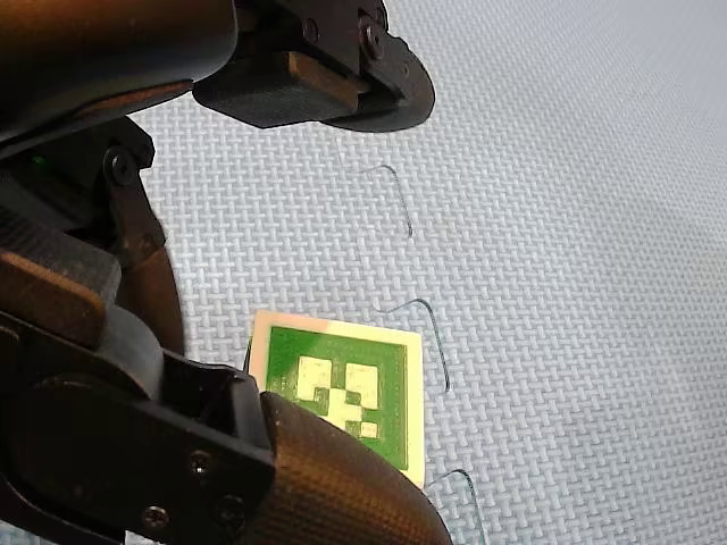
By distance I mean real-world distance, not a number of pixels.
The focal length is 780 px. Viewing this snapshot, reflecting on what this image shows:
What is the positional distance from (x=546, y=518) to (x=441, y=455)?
0.037m

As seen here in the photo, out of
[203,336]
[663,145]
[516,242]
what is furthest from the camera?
[663,145]

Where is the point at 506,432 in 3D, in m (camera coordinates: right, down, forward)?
(0.057, 0.035, 0.215)

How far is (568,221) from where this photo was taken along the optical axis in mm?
270

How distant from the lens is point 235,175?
25.0cm

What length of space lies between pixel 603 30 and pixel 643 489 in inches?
10.69

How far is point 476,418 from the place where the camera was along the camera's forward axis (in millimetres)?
216

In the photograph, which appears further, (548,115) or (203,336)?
(548,115)

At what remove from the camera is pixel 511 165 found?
11.08 inches

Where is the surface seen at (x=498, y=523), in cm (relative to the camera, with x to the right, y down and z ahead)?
(5.2, 5.8, 19.8)

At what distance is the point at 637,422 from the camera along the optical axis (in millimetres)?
225

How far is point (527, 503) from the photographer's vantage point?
20.3 cm

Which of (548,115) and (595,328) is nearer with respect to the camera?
(595,328)

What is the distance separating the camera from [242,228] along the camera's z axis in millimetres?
238

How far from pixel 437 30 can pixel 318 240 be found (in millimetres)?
149

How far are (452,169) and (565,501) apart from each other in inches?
5.04

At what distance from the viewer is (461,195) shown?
26.6 cm

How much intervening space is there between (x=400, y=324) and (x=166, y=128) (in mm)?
106

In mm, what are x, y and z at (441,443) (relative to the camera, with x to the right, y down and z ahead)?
(37, 37, 209)

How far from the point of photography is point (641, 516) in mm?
206

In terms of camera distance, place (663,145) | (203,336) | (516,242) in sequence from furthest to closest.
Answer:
(663,145), (516,242), (203,336)

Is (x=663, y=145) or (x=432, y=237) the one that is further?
(x=663, y=145)

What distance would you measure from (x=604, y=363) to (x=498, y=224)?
0.206 ft
